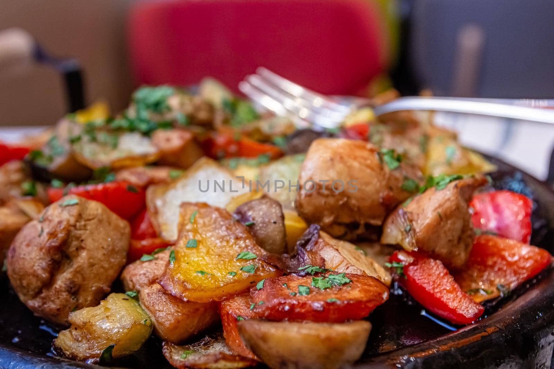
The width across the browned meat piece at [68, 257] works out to 3.6 centimeters.
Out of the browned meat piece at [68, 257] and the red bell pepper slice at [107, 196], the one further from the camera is the red bell pepper slice.
